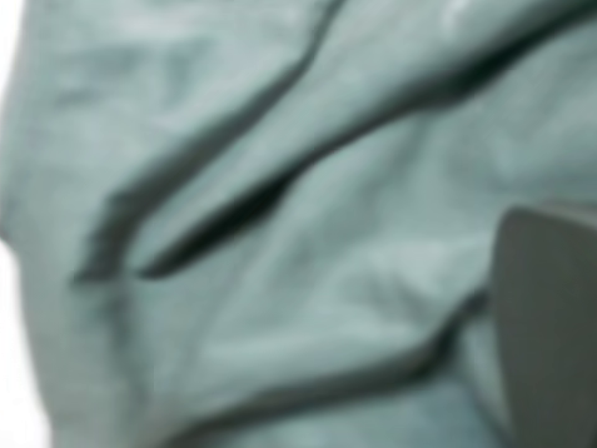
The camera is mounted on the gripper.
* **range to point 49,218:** 0.222 m
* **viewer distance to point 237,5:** 0.191 m
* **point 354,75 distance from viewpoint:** 0.177 m
